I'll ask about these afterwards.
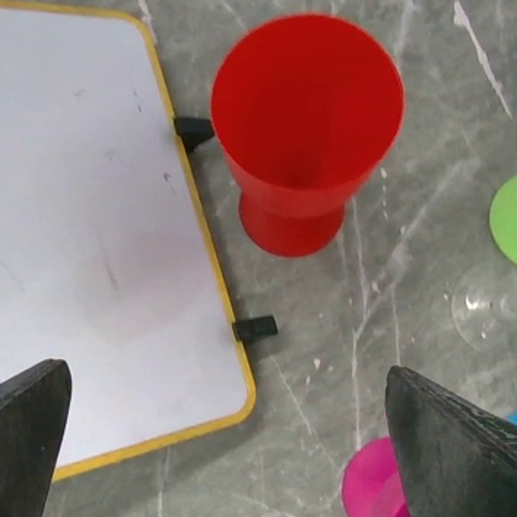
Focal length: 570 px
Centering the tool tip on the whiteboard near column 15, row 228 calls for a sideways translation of 12.7 centimeters to the left.
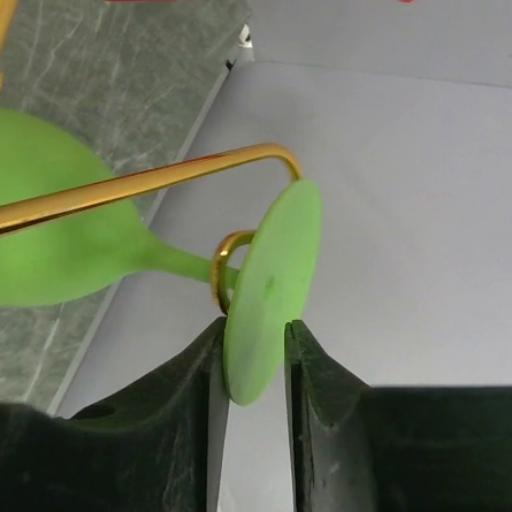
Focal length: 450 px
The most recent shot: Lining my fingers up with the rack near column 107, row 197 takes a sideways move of 2.7 centimeters to the left.
